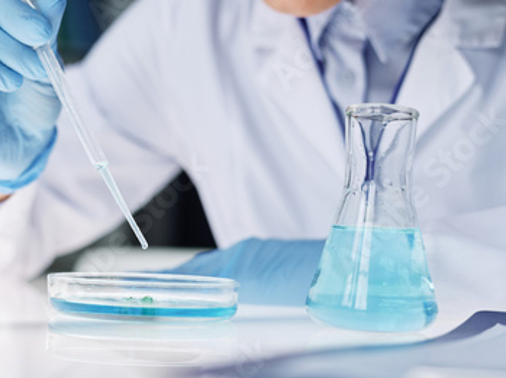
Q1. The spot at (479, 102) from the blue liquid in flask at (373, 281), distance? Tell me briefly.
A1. approx 354 millimetres

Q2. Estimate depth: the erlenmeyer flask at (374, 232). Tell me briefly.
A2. 527 millimetres.

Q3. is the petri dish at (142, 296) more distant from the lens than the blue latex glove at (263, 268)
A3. No

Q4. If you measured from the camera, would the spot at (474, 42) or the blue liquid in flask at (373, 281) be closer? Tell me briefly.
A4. Closer: the blue liquid in flask at (373, 281)

